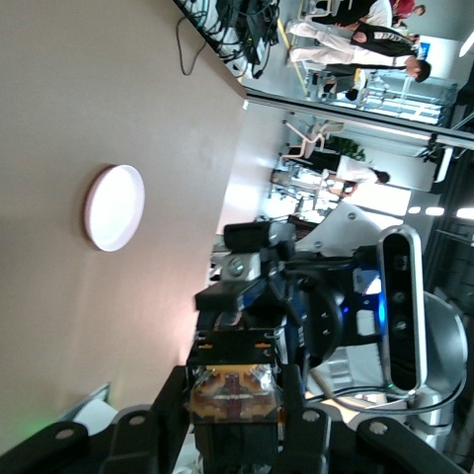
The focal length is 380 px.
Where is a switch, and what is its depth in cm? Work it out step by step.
Location: (233, 388)
Edge pixels: (190, 394), (275, 391)
Size in the image = sqrt((275 - 190)^2 + (394 - 391)^2) = 85 px
Actual size ≈ 3.0 cm
Depth = focal length * actual size / size in the image = 380 * 3.0 / 85 = 13.4 cm
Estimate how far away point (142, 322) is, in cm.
111.2
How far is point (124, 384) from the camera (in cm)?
110.3
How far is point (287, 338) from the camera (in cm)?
21.8
